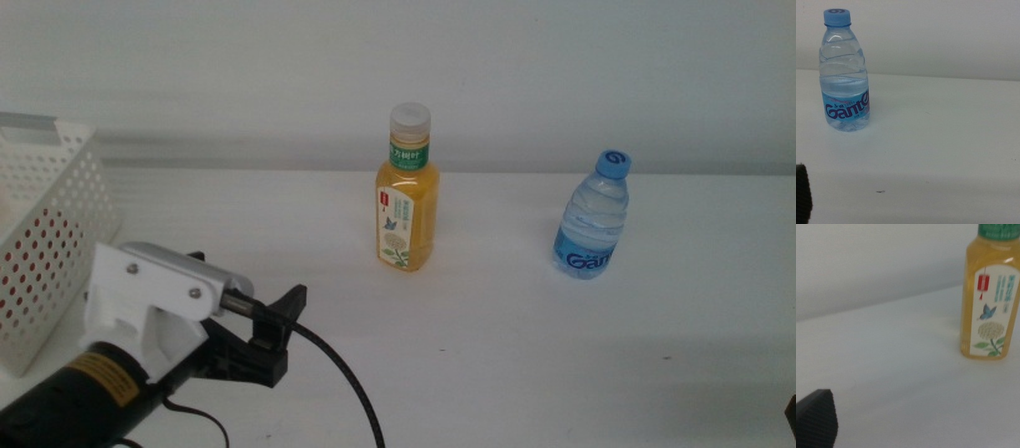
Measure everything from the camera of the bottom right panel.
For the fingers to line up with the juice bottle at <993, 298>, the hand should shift 5.8 centimeters right.
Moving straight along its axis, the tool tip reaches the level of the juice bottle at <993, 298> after 18.2 centimeters.
